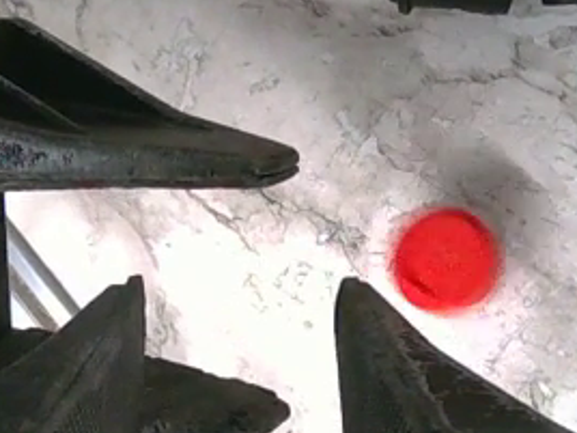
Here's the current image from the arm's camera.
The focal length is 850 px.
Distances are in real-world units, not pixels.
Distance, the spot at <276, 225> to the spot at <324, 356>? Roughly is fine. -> 57 mm
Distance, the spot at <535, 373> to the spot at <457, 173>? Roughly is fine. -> 78 mm
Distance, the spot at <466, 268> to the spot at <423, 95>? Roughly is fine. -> 72 mm
